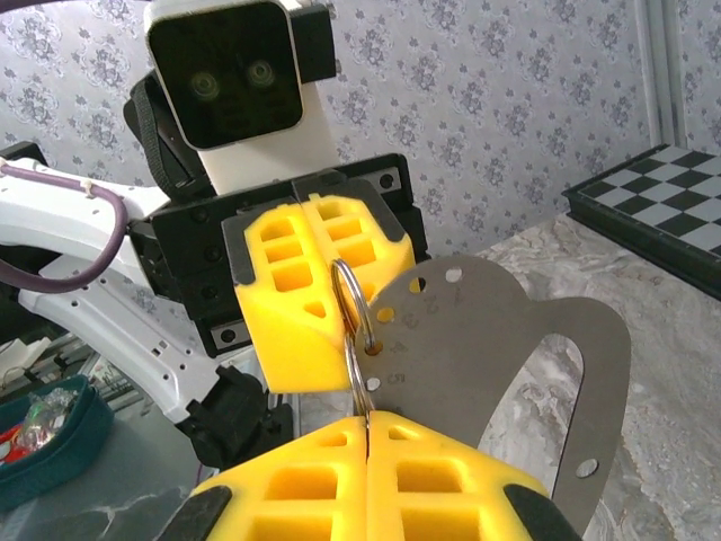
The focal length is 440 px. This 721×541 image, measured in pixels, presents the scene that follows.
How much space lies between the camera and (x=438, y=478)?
2.85 inches

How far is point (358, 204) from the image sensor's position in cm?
14.1

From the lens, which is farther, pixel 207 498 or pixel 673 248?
pixel 673 248

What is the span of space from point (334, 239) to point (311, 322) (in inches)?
1.44

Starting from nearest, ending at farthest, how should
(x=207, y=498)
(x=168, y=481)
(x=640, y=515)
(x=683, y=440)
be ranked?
(x=207, y=498), (x=640, y=515), (x=683, y=440), (x=168, y=481)

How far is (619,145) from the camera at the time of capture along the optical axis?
76.2cm

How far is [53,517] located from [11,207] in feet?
1.808

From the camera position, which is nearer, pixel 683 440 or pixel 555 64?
pixel 683 440

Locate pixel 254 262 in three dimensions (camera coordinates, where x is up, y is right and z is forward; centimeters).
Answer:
(0.3, -3.0, 12.4)

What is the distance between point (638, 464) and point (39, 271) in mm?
545

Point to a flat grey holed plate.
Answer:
(508, 338)

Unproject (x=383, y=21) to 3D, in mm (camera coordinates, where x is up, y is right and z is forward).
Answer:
(357, 31, 627)

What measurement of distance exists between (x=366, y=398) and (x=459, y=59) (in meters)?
0.680

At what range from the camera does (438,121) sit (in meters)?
0.697

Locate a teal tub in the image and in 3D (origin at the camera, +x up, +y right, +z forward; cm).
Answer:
(45, 434), at (-26.0, -50.4, 69.3)

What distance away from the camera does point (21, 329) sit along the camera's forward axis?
0.425 metres

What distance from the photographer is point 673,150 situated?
671 mm

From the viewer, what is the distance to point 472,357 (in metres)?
0.104

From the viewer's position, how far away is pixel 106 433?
74.1 cm
